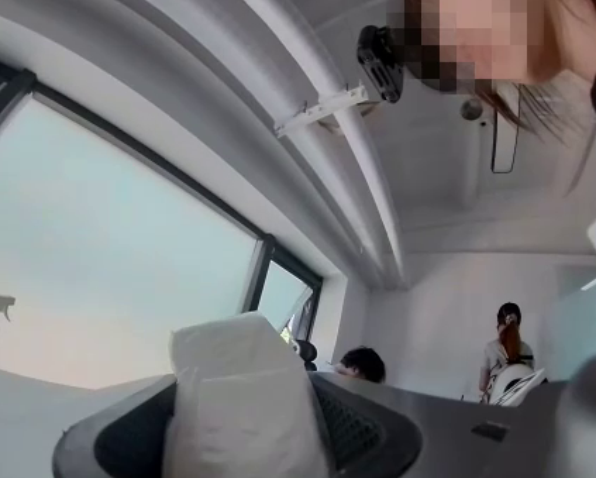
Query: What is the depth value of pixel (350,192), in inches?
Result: 51.2 inches
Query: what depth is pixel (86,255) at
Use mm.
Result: 602 millimetres
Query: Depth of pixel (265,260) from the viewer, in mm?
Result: 1447 millimetres
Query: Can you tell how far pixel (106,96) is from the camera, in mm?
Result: 553 millimetres
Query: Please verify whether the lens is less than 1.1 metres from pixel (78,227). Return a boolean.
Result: true
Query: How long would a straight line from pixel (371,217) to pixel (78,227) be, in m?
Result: 1.728 metres
